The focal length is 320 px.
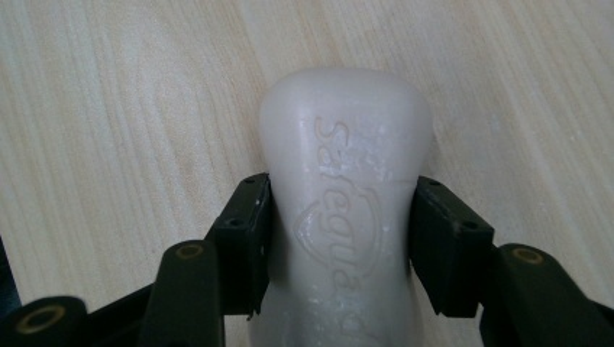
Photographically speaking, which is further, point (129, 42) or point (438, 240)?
point (129, 42)

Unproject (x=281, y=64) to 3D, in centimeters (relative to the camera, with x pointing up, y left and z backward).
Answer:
(3.9, 0.9, -11.4)

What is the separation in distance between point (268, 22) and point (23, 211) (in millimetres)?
111

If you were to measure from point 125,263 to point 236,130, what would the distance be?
6.2 centimetres

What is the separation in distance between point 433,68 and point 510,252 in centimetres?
7.3

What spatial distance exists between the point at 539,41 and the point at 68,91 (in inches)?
6.82

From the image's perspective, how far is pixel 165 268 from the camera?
0.061 meters

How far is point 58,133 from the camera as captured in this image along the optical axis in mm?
113

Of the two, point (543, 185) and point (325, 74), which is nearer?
point (325, 74)

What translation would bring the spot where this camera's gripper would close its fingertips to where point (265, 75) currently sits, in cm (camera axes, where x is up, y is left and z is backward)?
(4.2, 2.4, -0.1)

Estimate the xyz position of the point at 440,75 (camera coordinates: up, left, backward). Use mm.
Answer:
(36, -49, -114)

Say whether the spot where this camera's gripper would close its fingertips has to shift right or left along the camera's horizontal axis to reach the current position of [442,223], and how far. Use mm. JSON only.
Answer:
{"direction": "right", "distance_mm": 22}

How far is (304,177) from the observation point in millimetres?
74

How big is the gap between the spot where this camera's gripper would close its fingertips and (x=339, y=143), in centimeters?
4.1

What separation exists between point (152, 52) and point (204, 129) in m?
0.034

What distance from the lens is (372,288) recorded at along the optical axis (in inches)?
2.78

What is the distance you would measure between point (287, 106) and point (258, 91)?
0.134 ft

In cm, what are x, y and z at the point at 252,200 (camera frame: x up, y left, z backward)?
(-0.7, 1.3, -7.8)

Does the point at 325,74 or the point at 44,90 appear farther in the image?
the point at 44,90

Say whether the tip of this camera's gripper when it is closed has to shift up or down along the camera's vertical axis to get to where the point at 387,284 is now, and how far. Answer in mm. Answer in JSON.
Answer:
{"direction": "down", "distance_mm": 19}

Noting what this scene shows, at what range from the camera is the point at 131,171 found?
4.42 inches

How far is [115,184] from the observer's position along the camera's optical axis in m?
0.112

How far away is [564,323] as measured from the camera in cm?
4.9

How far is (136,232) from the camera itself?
11.2 cm

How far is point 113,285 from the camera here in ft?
0.364
